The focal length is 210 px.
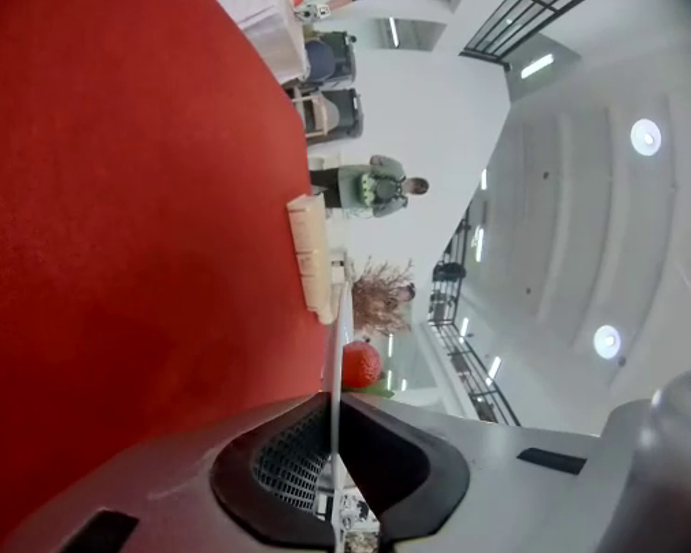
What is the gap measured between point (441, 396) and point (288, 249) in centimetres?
411.0

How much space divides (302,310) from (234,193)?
0.868 ft

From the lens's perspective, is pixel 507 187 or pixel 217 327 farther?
pixel 507 187

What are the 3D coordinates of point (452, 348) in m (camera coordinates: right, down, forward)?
(2.828, 1.852, 4.940)

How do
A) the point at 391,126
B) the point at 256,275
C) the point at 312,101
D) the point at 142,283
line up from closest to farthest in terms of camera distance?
the point at 142,283 → the point at 256,275 → the point at 312,101 → the point at 391,126

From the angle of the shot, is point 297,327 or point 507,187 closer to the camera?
point 297,327

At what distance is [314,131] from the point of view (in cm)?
176.6

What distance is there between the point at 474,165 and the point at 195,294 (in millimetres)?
3939

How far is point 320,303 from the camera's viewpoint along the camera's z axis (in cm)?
42.6

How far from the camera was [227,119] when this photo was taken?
15.8 cm

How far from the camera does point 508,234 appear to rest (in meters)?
5.042

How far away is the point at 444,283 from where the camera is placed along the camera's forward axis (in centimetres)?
536.2

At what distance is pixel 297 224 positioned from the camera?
342 millimetres

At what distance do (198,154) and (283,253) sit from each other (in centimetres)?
19.5

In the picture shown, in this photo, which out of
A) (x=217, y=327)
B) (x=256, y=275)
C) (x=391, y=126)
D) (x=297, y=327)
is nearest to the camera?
(x=217, y=327)

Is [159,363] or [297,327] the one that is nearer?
[159,363]

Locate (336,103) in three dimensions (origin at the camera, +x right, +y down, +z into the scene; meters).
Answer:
(-0.070, -2.003, 2.020)

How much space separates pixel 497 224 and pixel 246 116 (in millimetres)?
6974

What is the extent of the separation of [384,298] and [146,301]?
46.6cm

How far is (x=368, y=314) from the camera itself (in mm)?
514

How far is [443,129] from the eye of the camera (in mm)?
2635

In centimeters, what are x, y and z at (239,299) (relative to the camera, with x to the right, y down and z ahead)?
(-9.9, 2.1, 17.9)

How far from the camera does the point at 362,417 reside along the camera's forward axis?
0.079 meters
